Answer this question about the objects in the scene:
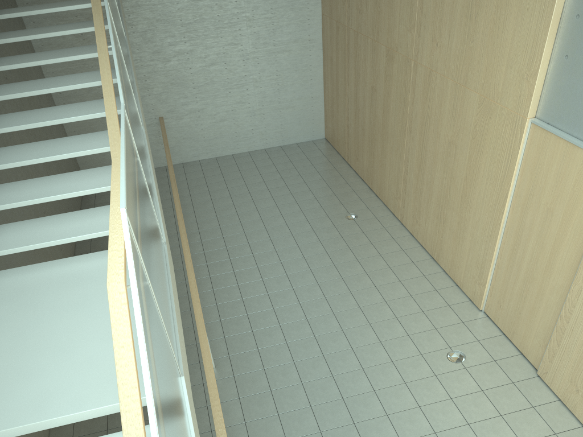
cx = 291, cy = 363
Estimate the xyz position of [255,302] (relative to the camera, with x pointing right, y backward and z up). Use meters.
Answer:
(-0.44, -5.91, 0.74)

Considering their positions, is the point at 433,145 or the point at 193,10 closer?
the point at 433,145

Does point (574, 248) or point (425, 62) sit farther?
point (425, 62)

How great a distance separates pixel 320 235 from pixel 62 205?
3.81 meters

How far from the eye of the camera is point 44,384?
2858 millimetres

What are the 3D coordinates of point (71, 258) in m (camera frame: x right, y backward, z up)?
(-1.77, -3.89, 0.84)

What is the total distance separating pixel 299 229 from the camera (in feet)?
23.3

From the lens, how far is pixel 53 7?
553cm

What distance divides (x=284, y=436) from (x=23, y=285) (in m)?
2.46

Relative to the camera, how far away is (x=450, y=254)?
19.1ft

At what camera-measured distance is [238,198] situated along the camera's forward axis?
7.98 m

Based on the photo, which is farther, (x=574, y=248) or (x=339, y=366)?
(x=339, y=366)

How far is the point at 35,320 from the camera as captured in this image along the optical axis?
3322mm

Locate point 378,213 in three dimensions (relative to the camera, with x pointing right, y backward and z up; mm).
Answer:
(1314, -7272, 2258)

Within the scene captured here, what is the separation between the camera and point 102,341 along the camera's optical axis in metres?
3.11

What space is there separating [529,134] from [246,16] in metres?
6.08

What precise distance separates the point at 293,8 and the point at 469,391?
727cm

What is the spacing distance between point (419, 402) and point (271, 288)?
2481 millimetres

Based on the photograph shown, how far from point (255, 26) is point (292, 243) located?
13.7ft

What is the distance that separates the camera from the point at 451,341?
515cm

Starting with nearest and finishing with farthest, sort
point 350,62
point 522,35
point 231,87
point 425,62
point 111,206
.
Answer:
point 111,206 < point 522,35 < point 425,62 < point 350,62 < point 231,87

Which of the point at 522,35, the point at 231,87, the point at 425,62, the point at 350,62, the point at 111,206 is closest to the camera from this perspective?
the point at 111,206

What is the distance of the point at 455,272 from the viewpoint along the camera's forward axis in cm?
579
